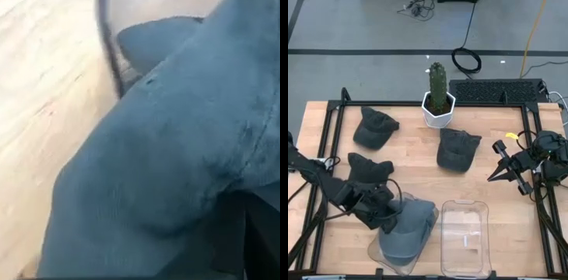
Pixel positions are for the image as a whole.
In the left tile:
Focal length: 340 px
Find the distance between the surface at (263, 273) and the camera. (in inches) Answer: 3 inches
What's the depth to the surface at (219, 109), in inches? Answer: 4 inches
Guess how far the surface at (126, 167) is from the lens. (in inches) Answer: 4 inches
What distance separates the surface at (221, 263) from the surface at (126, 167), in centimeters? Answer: 5 centimeters
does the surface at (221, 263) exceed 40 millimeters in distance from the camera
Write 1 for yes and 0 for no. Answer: 1
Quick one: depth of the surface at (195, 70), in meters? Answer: 0.10 meters
